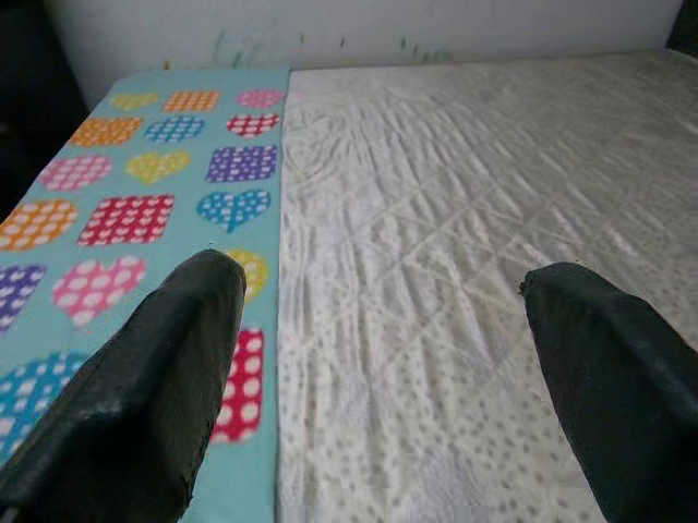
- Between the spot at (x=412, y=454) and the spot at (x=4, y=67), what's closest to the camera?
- the spot at (x=412, y=454)
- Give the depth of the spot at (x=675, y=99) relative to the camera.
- 1115 mm
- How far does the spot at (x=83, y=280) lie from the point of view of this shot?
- 632 mm
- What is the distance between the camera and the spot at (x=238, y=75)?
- 1272 mm
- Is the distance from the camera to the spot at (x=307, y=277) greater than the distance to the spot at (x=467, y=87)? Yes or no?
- no
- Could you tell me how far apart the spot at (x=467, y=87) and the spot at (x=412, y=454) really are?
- 1051 mm
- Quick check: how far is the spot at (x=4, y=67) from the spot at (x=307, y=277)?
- 953 mm
